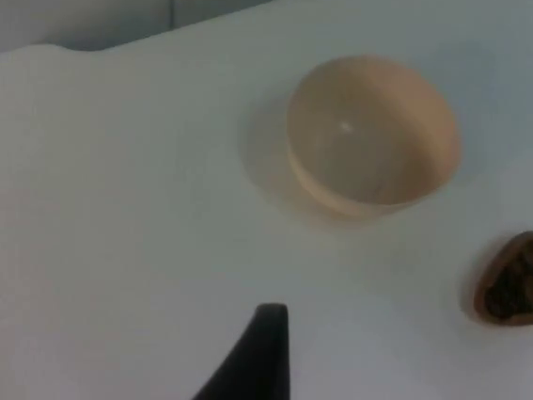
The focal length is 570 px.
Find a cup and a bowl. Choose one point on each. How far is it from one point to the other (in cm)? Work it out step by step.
Cup: pixel (526, 280), depth ~ 49.8 cm
Bowl: pixel (372, 136), depth ~ 53.7 cm
Gap across the image ~ 18.0 cm
Depth gap = 53.7 - 49.8 = 3.9 cm
Distance = sqrt(gap across the image**2 + depth gap**2) = sqrt(18.0**2 + 3.9**2) = 18.4 cm
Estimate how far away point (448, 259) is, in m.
0.499
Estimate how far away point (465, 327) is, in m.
0.473
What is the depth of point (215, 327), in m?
0.436
